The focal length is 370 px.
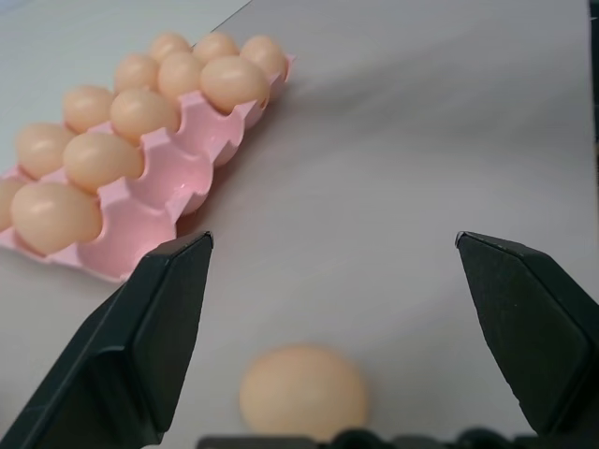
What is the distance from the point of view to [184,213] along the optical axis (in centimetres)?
21.1

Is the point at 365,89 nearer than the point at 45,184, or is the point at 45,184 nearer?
the point at 45,184

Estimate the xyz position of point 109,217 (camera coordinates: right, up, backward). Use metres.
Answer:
(-0.102, 0.005, -0.196)

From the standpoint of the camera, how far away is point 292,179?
0.244m

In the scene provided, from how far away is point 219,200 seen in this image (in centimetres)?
23.8

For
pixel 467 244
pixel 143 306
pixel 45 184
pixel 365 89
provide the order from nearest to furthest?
pixel 143 306, pixel 467 244, pixel 45 184, pixel 365 89

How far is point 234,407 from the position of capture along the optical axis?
152 millimetres

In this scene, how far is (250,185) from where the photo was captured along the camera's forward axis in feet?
0.801

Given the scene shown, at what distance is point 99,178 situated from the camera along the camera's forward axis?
0.673 ft

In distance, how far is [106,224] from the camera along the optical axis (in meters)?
0.195

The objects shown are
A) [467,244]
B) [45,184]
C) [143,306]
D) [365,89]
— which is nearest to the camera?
[143,306]

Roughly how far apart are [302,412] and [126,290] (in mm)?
83

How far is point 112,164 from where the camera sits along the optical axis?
0.208m

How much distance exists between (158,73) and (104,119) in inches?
2.16

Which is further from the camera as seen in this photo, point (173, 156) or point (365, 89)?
point (365, 89)

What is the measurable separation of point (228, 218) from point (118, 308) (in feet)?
0.540

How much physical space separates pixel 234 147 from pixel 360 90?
132mm

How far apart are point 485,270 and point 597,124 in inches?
9.96

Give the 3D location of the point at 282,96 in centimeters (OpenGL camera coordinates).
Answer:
(-1.4, 11.0, -31.2)

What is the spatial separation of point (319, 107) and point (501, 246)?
0.779ft

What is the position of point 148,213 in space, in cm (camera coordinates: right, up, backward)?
(-8.3, 0.7, -20.3)

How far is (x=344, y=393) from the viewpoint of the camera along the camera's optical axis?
0.130 m

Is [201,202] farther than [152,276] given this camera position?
Yes
